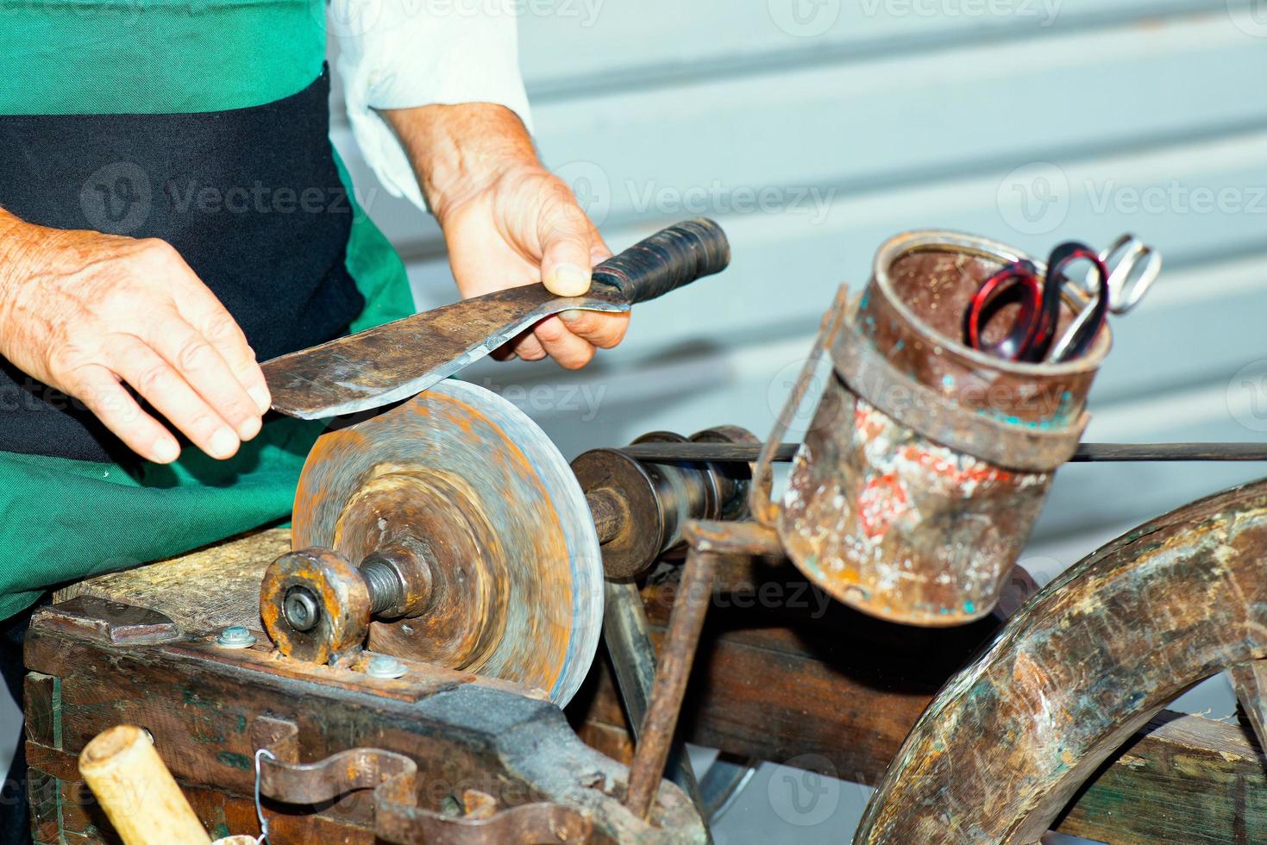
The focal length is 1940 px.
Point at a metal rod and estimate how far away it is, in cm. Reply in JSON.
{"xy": [670, 680], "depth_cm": 92.5}
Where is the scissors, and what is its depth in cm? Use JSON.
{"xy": [1038, 307], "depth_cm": 85.3}
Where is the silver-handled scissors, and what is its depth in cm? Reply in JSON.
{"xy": [1120, 285], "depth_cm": 85.9}
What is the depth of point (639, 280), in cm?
124.2
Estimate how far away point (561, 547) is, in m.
1.090
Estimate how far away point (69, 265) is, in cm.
108.5
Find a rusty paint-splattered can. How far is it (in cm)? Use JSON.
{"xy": [930, 440], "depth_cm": 85.1}
